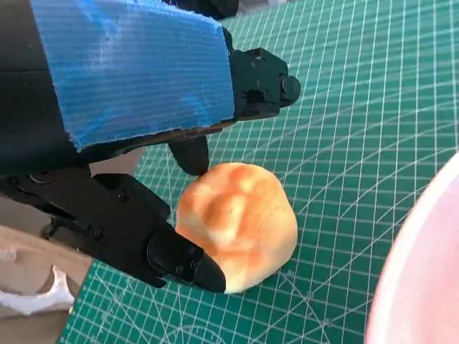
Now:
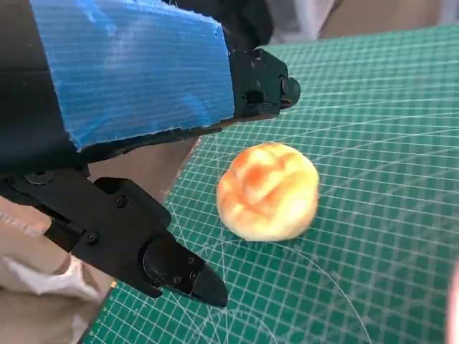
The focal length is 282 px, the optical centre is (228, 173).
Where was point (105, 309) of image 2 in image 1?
[62, 339]
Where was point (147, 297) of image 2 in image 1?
[103, 321]
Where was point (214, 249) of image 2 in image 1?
hidden
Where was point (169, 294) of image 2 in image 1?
[125, 314]
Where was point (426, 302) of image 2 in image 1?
hidden
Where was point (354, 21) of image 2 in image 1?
out of view
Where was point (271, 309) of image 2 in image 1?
[227, 320]
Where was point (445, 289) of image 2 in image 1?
hidden
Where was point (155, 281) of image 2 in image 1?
on the gripper
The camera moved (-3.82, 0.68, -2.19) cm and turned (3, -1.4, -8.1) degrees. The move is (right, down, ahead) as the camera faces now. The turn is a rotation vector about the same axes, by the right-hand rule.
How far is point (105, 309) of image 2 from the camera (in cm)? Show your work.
Same point in image 1: (62, 339)
Lens distortion: small
With the camera's turn undone = (62, 339) rotated by (-3, 1.4, 8.1) degrees = (43, 331)
Disparity in x = 43 - 105 = -62 px
Pixels from centre = 43 - 228 = -185 px
Depth = (focal length * move right - pixels from centre * move ahead) / disparity = (282 * (-3.82) - (-185) * (-2.19)) / (-62) = (-1077.24 - 405.15) / (-62) = -1482.39 / (-62) = 23.9 cm
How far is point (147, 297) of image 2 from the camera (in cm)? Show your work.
Same point in image 1: (103, 321)
Lens distortion: small
With the camera's turn undone = (103, 321) rotated by (-3, 1.4, 8.1) degrees = (87, 319)
Disparity in x = 87 - 147 = -60 px
Pixels from centre = 87 - 228 = -141 px
Depth = (focal length * move right - pixels from centre * move ahead) / disparity = (282 * (-3.82) - (-141) * (-2.19)) / (-60) = (-1077.24 - 308.79) / (-60) = -1386.03 / (-60) = 23.1 cm
